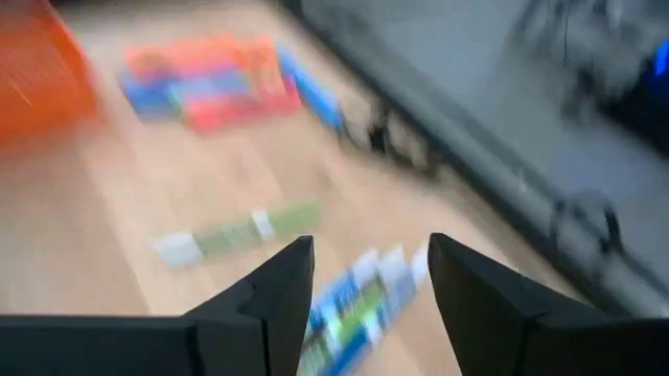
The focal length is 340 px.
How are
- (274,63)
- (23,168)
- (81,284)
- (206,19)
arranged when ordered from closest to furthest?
(81,284) → (23,168) → (274,63) → (206,19)

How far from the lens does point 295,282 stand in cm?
7.8

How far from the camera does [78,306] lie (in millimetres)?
231

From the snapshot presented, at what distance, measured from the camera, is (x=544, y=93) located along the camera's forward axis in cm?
171.1

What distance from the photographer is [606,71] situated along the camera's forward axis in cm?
171.9

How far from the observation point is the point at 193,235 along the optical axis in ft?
0.894

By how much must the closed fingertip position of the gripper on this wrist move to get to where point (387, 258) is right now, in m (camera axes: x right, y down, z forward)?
(0.033, 0.040, 0.178)

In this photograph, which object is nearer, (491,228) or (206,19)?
(491,228)

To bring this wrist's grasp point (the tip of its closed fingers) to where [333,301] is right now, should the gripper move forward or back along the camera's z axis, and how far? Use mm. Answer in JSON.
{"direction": "forward", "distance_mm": 146}

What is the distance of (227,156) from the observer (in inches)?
12.71

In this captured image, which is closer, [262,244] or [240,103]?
[262,244]

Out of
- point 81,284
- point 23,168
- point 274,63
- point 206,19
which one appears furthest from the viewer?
point 206,19

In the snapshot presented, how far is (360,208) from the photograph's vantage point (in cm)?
31.2

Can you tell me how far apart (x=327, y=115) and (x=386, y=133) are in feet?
0.216

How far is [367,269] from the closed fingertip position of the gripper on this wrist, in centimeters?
17.7

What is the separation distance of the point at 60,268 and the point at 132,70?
0.739 ft

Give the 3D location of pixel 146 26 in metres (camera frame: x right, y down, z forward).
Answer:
(-0.234, -0.202, 0.417)

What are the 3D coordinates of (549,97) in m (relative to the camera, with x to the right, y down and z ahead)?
(1.059, -0.454, 1.669)

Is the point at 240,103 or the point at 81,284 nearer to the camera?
the point at 81,284

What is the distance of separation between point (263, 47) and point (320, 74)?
8.2 centimetres

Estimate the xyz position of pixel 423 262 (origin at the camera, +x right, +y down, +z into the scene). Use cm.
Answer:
(7.5, 6.3, 29.0)

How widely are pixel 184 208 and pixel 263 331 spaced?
25.5 cm

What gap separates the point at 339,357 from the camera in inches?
9.17

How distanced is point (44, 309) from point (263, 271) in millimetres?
242

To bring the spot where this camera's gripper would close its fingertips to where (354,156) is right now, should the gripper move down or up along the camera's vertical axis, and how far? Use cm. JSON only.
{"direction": "up", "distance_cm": 5.2}

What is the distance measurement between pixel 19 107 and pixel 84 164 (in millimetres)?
64

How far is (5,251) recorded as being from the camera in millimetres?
244
